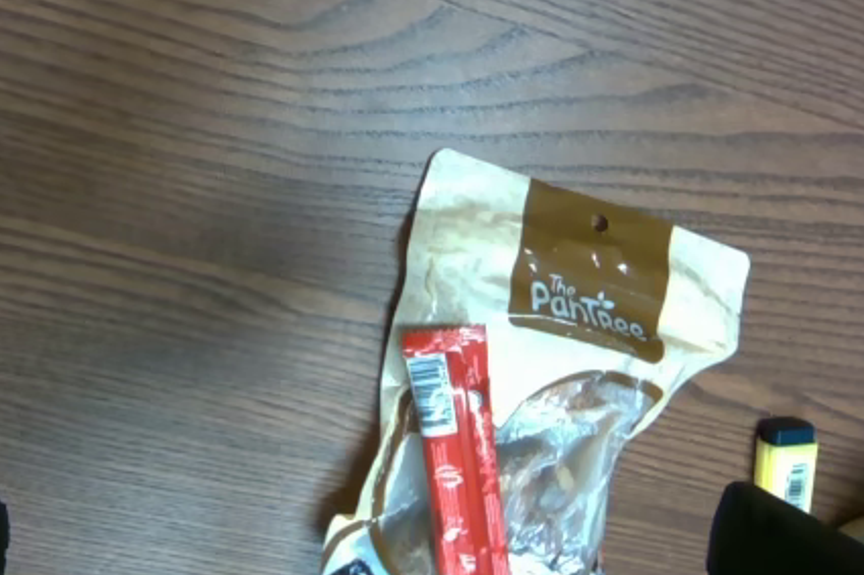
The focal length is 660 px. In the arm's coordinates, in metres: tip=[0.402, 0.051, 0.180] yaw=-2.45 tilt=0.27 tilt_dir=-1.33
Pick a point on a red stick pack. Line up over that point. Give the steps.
Red stick pack: at (448, 356)
Going straight down, the gripper lands at: (293, 274)
Offset right in the picture ≈ 0.059 m
Offset up in the picture ≈ -0.028 m
Picture right, in the arm's axes = (cos(yaw), sin(yaw)) = (cos(-2.45), sin(-2.45)) = (-0.770, -0.638)
Picture up, in the arm's axes = (-sin(yaw), cos(yaw)) = (0.638, -0.770)
Move = offset right × picture right + offset up × picture up = 0.059 × (-0.770, -0.638) + (-0.028) × (0.638, -0.770) = (-0.063, -0.016) m
Goal = tip + move = (0.402, 0.051) + (-0.063, -0.016) = (0.339, 0.035) m
Length of the move = √((-0.063)² + (-0.016)²) = 0.065 m
Lined up before moving (within 0.02 m)? 0.065 ≥ 0.02, so no
